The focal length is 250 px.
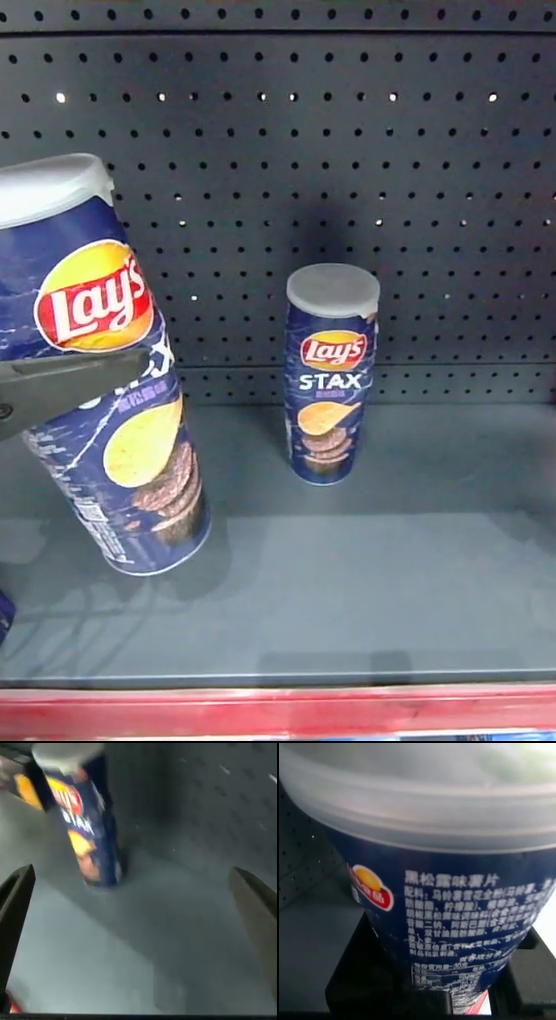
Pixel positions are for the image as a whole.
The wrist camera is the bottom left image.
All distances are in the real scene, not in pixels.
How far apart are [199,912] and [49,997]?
0.22 m

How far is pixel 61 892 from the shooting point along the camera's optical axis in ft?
1.30

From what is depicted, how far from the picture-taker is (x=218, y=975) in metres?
0.30

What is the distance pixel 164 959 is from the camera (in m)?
0.32

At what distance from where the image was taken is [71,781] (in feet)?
0.81

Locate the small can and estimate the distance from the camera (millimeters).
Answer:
(85,820), 283 millimeters

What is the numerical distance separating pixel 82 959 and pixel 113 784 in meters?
0.26

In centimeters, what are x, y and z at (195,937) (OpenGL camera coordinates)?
(7.3, -7.3, -33.3)

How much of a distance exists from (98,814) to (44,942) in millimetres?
195

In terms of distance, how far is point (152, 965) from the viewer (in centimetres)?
31.9

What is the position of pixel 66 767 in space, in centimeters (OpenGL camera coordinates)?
(-6.9, 10.9, -23.4)

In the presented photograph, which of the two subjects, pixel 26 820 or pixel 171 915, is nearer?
pixel 171 915

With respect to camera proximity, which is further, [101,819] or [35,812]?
[35,812]

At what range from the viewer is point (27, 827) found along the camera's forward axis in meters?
0.51

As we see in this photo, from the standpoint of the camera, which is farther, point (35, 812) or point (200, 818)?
point (35, 812)

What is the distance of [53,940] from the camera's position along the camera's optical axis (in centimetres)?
34.8

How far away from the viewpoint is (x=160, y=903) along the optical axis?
0.37 m

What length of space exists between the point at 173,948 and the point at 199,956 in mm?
33
